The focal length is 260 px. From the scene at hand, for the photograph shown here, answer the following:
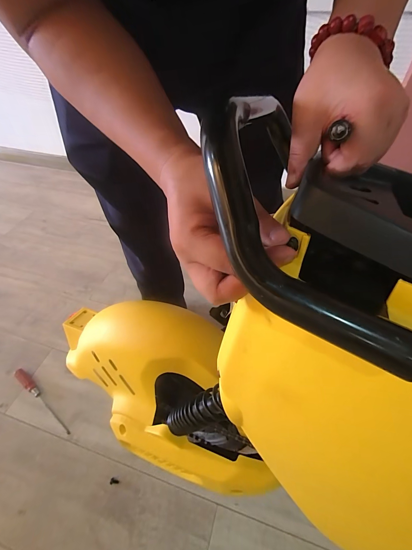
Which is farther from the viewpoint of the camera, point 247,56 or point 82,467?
point 82,467

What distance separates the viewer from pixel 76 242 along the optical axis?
3.904 feet

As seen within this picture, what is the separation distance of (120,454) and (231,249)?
2.294ft

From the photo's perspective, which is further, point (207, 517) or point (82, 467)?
point (82, 467)

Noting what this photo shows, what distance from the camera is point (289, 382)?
0.684 ft

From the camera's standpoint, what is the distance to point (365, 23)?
0.188 m

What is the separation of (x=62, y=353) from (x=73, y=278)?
0.313 meters

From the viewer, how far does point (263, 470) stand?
14.51 inches

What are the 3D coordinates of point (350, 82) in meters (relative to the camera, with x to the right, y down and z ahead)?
(0.101, -0.135, 0.180)

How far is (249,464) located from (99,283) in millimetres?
824

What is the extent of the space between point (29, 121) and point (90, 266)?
1099mm

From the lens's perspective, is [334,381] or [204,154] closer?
[204,154]

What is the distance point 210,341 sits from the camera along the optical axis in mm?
403

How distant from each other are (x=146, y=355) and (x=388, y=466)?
0.317 m

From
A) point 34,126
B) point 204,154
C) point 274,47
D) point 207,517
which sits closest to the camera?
point 204,154

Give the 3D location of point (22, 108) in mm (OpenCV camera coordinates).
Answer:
(-1051, -951, 1471)

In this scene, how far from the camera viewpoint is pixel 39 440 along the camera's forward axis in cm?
65.0

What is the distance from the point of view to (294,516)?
0.531m

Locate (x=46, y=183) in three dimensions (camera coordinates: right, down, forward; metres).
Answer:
(-0.936, -0.538, 1.509)

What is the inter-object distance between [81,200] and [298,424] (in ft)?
4.884

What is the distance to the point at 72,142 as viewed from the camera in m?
0.399

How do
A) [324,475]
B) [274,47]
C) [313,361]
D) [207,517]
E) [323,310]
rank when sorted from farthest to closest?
[207,517] > [274,47] > [324,475] > [313,361] > [323,310]

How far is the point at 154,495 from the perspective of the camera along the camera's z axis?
584 mm
